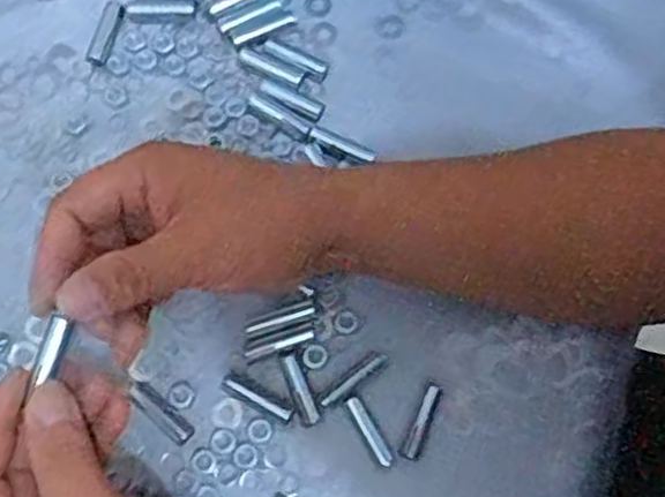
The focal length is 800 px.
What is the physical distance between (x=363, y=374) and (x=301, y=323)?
0.042m

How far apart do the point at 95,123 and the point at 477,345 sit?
0.828 feet

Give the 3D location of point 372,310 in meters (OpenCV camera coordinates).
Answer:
(0.021, 0.033, 0.428)

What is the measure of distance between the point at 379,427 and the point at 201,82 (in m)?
0.224

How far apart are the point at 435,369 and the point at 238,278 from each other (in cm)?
13.1

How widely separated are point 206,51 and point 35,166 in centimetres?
11.9

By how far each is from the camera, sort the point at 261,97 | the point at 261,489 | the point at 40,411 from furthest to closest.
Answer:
1. the point at 261,97
2. the point at 261,489
3. the point at 40,411

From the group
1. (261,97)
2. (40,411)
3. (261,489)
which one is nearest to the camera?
(40,411)

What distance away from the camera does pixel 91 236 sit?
0.343 meters

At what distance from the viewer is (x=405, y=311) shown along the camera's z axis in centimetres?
42.7

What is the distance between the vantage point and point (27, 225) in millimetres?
451

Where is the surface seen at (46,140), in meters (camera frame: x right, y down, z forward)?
(-0.165, -0.062, 0.468)

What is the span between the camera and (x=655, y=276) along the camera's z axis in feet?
1.368

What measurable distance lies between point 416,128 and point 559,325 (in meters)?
0.142

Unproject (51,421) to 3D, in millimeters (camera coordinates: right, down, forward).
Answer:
(-112, 69, 320)

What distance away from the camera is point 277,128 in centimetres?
46.2

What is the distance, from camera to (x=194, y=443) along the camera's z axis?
41.4 centimetres

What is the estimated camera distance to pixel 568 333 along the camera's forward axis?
0.430m

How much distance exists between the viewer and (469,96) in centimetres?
48.3

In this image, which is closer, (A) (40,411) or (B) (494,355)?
(A) (40,411)

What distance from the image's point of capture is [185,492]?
40.8cm

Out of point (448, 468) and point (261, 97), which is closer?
point (448, 468)

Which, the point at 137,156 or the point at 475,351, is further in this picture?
the point at 475,351
